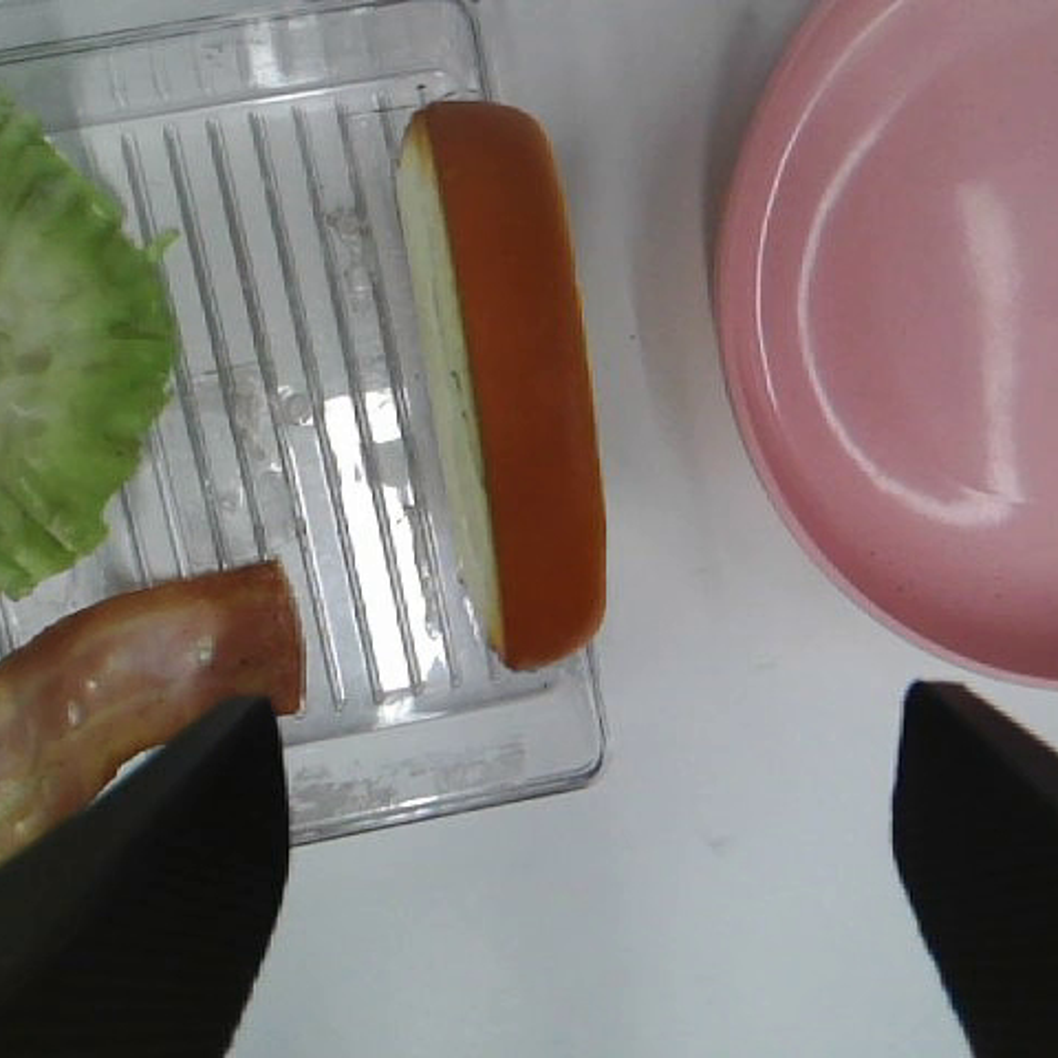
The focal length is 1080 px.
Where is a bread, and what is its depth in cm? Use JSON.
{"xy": [512, 375], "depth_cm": 16.1}
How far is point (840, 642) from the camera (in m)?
0.317
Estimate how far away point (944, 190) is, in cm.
29.9
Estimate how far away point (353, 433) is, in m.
0.297
